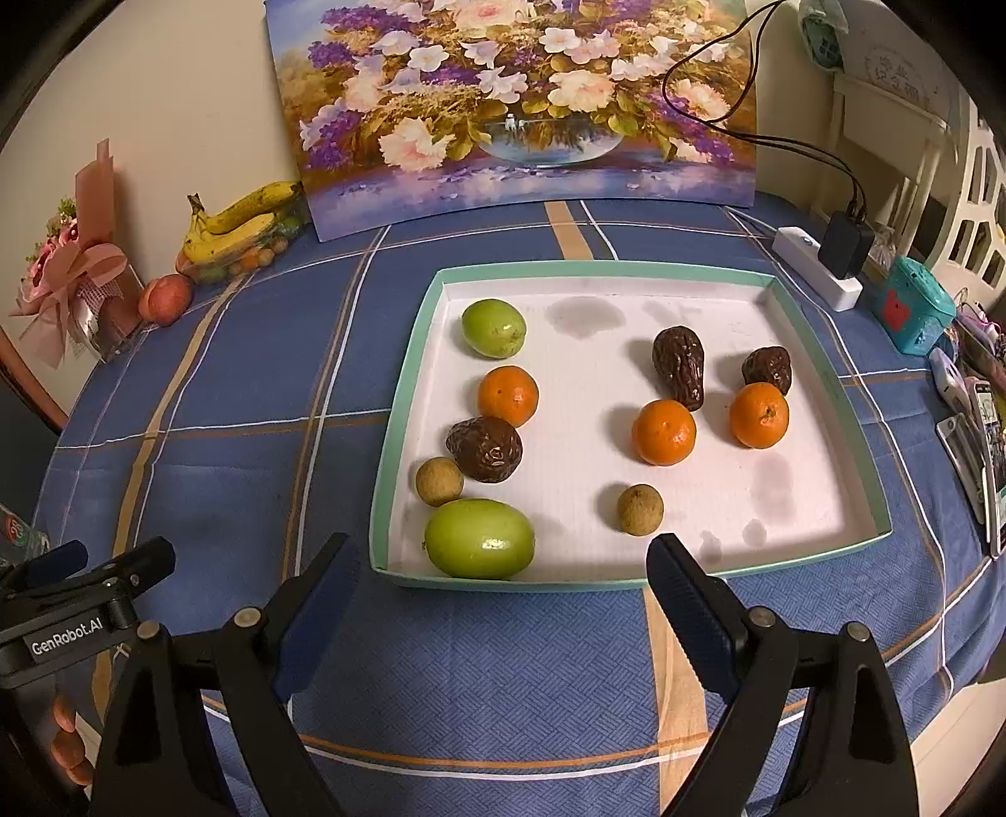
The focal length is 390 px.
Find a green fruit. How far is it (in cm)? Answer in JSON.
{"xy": [473, 537], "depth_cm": 16.0}
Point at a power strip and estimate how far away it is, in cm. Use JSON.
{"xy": [794, 245], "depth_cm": 28.9}
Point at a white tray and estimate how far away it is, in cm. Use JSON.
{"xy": [801, 500], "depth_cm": 17.7}
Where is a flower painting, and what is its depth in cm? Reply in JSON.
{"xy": [417, 109], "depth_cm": 31.0}
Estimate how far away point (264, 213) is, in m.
0.384
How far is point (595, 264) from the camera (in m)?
0.269
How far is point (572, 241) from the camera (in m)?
0.328
